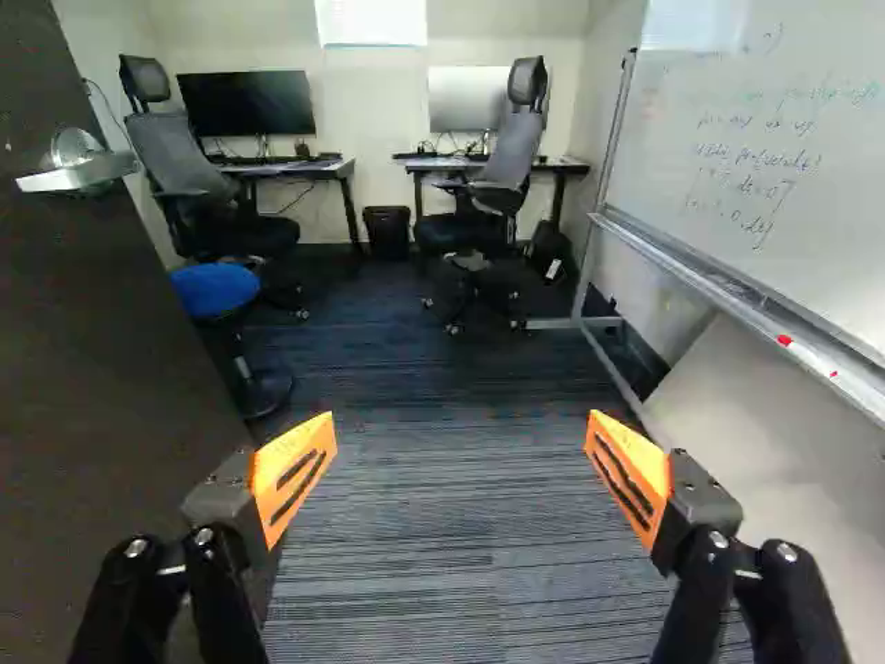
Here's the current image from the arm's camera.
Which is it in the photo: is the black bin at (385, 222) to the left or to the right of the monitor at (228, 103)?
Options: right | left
right
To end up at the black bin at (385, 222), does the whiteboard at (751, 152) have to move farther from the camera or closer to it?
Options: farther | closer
farther
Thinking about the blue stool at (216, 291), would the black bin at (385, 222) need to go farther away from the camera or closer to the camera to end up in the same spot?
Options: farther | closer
closer
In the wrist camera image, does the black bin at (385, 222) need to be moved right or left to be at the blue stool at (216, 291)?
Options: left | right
left
